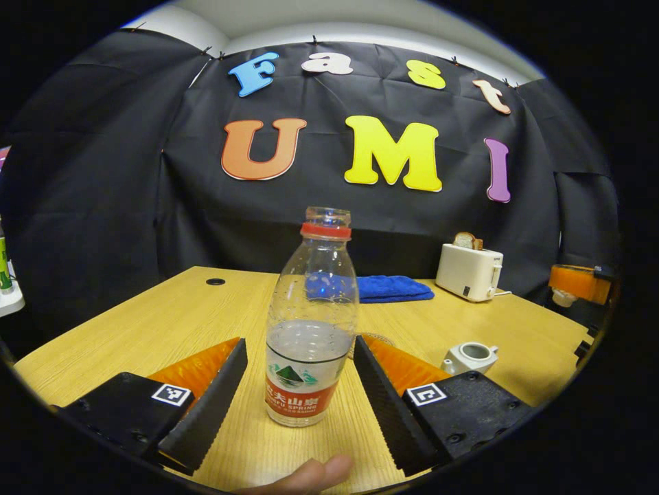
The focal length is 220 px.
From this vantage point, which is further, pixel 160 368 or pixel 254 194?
pixel 254 194

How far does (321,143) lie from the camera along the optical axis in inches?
24.41

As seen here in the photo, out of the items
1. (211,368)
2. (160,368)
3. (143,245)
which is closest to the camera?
(211,368)

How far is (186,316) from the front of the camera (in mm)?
300

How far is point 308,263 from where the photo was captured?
112mm

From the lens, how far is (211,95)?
0.564 m

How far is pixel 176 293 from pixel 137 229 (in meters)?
0.339

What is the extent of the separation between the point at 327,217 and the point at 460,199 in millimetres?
710

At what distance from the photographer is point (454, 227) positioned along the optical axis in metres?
0.649

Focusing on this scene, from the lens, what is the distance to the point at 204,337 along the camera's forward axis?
0.254 meters

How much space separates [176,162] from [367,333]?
2.579 feet

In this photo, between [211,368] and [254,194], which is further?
[254,194]

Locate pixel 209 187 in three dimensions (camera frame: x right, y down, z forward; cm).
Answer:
(-37.4, -21.9, 59.4)

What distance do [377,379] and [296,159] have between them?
26.10 inches

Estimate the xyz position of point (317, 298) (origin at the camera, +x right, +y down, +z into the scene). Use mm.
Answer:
(-6, 29, 107)

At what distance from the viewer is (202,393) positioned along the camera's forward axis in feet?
0.218

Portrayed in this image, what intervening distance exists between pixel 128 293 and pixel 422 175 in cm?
103.2

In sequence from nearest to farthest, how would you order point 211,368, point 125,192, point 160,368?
point 211,368, point 160,368, point 125,192

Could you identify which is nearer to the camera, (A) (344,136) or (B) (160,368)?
(B) (160,368)

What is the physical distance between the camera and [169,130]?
0.530 meters

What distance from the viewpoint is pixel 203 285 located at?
464mm

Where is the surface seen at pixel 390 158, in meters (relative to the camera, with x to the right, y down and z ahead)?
(0.197, -0.311, 0.615)

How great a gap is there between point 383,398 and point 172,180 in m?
0.817
